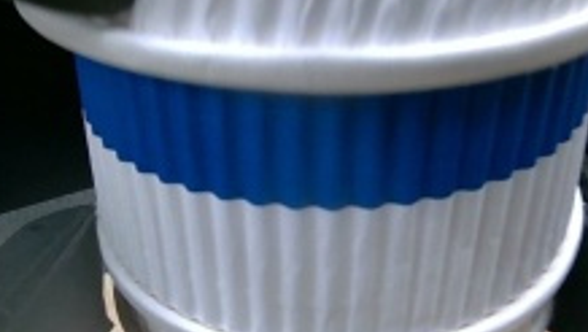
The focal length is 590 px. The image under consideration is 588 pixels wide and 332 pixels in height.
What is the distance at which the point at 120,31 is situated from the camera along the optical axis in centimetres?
5.0

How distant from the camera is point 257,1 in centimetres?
4.7

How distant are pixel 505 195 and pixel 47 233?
61mm

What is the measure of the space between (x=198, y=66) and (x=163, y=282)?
0.028 m

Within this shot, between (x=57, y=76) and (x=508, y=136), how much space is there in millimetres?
1278

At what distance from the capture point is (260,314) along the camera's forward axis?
0.061 meters

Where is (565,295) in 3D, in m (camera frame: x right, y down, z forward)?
(0.043, 0.020, 0.092)

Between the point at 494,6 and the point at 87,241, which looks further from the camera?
the point at 87,241

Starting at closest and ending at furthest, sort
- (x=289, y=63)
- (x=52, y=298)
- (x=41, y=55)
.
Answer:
1. (x=289, y=63)
2. (x=52, y=298)
3. (x=41, y=55)

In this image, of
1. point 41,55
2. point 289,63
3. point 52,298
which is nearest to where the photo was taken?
point 289,63

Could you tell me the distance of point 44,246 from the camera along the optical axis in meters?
0.079

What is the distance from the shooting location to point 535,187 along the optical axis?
6.2 centimetres

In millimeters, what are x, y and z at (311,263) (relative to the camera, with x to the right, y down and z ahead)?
(2, 10, 58)

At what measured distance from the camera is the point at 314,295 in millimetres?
59

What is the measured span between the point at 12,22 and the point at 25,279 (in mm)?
1187

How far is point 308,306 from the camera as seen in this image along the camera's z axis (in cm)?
6.0

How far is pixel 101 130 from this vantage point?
0.062 meters

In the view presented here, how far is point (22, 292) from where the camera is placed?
0.068 m

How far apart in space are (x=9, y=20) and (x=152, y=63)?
47.66 inches

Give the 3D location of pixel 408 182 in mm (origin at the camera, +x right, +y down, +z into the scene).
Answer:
(10, 2, 54)

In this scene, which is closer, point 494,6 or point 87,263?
point 494,6

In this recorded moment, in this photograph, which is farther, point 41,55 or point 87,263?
point 41,55

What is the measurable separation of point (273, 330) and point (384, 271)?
0.54 inches
